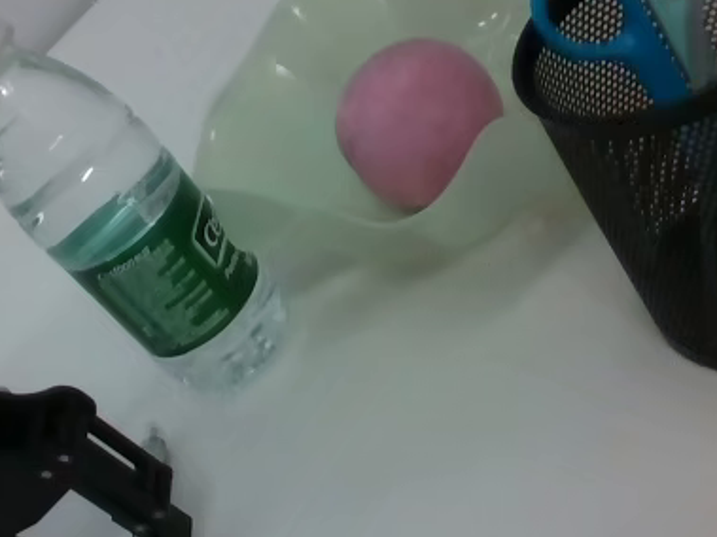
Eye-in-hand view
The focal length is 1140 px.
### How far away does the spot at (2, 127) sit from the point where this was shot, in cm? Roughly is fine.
39

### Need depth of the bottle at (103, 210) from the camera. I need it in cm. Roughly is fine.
40

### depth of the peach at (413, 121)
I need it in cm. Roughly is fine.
43

